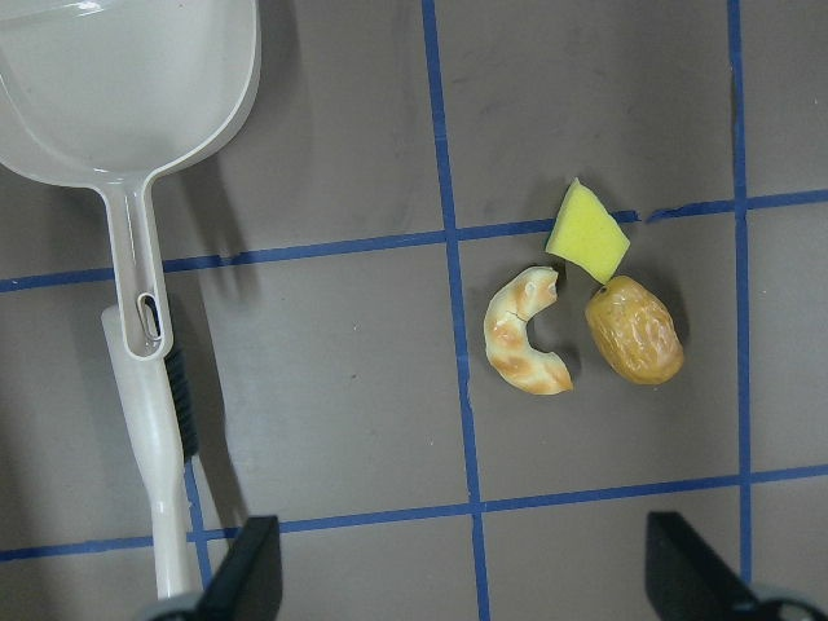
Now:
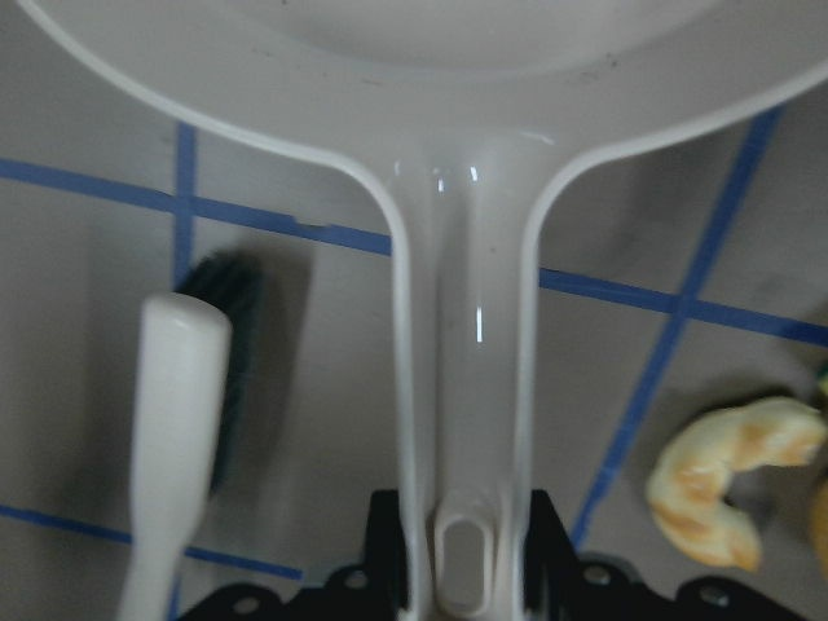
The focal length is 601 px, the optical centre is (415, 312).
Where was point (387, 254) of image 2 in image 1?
[279, 260]
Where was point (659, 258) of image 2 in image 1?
[424, 212]
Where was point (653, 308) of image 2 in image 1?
[436, 241]
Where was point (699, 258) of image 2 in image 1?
[445, 204]
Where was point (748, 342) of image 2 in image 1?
[497, 243]
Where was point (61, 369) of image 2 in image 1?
[102, 409]
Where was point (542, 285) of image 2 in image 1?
[370, 249]
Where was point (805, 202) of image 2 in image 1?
[482, 157]
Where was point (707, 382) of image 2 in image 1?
[488, 276]
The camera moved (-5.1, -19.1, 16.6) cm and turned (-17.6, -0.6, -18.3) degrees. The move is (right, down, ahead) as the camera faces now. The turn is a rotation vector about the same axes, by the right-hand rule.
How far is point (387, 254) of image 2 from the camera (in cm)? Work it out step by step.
Same point in image 1: (279, 260)
Lens distortion: small
With the camera's turn undone = (279, 260) rotated by (17.6, 0.6, 18.3) degrees = (330, 22)
Shift in y = 22 - 254 = -232 px
Pixels from centre = 22 - 312 = -290 px
Depth = (focal length * move down - pixels from centre * move ahead) / shift = (601 * (-19.1) - (-290) * 16.6) / (-232) = (-11479.1 - (-4814)) / (-232) = -6665.1 / (-232) = 28.7 cm
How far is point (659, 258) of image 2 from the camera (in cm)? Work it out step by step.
Same point in image 1: (424, 212)
Lens distortion: small
With the camera's turn undone = (424, 212) rotated by (17.6, 0.6, 18.3) degrees = (497, 19)
Shift in y = 19 - 258 = -239 px
Pixels from centre = 19 - 312 = -293 px
Depth = (focal length * move down - pixels from centre * move ahead) / shift = (601 * (-19.1) - (-293) * 16.6) / (-239) = (-11479.1 - (-4863.8)) / (-239) = -6615.3 / (-239) = 27.7 cm
